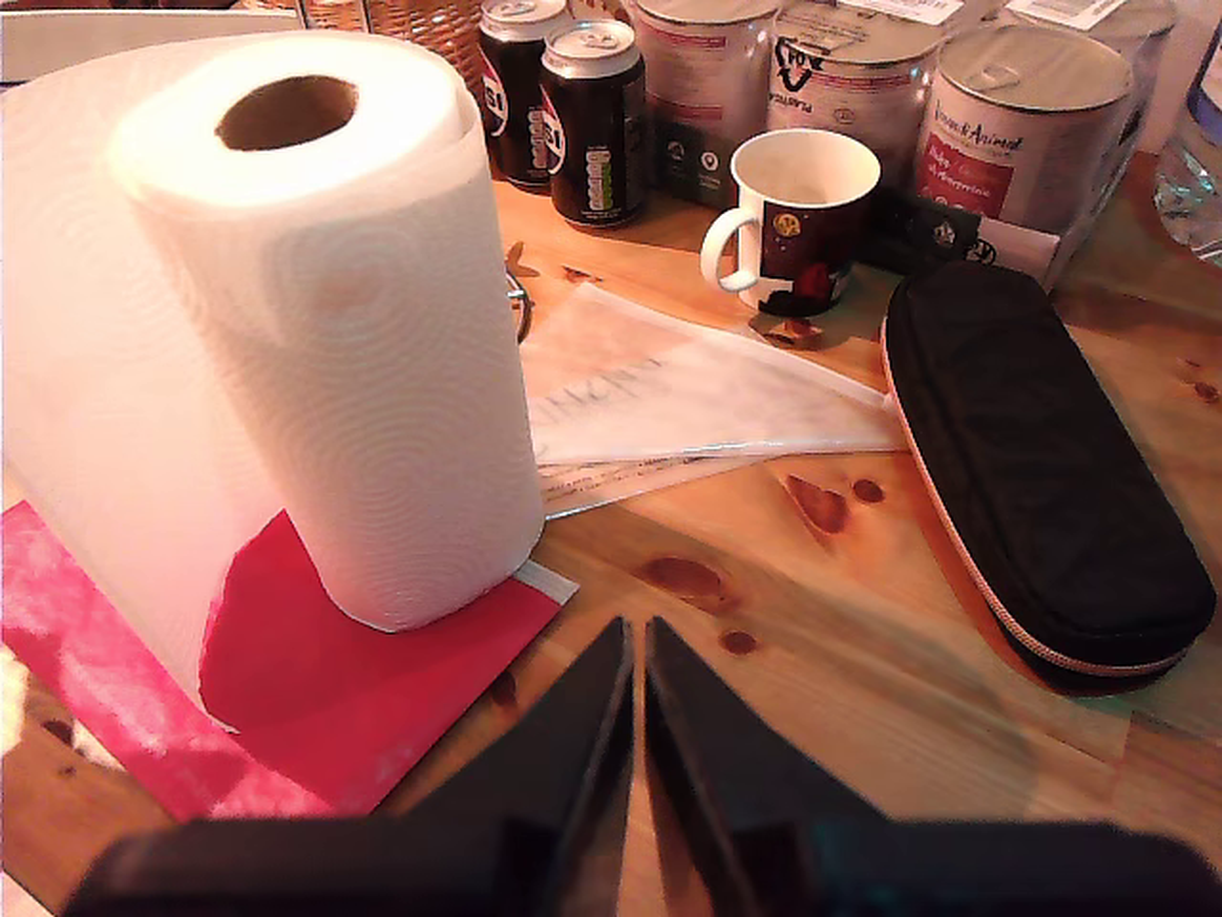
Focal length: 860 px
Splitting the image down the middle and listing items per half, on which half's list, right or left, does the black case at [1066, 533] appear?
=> Right
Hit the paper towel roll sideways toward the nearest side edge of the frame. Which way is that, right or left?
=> Left
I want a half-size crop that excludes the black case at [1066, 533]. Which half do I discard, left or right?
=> Right
